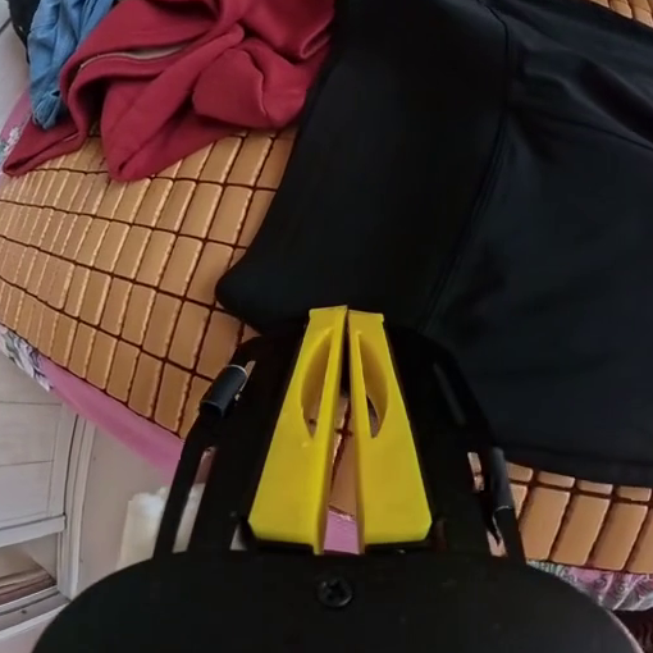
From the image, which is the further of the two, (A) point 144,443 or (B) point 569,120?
(A) point 144,443

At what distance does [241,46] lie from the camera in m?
0.208

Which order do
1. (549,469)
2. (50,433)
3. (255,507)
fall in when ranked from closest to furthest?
(255,507), (549,469), (50,433)

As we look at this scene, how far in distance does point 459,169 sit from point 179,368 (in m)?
0.195

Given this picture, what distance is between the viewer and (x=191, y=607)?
0.147ft

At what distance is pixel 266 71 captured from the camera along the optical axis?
0.202 metres

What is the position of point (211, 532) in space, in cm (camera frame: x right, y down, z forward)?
(-2.2, 3.9, 6.1)

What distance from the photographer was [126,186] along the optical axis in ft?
0.818

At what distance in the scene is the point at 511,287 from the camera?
0.160m

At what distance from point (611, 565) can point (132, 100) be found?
0.432 m

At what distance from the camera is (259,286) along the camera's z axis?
7.68 inches

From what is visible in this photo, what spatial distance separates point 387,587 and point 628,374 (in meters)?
0.166

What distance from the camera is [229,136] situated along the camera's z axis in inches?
9.03

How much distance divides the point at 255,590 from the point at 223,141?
0.846 feet

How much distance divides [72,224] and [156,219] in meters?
0.100

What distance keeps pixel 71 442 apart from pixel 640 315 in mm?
1197

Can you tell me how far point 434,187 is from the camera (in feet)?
0.572

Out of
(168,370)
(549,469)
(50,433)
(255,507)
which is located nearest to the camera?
(255,507)

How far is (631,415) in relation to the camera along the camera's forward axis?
0.444 feet

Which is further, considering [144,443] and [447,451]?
[144,443]

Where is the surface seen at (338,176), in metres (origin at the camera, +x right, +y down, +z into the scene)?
(0.006, -0.084, 0.191)

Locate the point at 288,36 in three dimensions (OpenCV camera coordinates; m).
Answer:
(-0.030, -0.207, 0.208)

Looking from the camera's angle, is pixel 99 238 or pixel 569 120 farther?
pixel 99 238
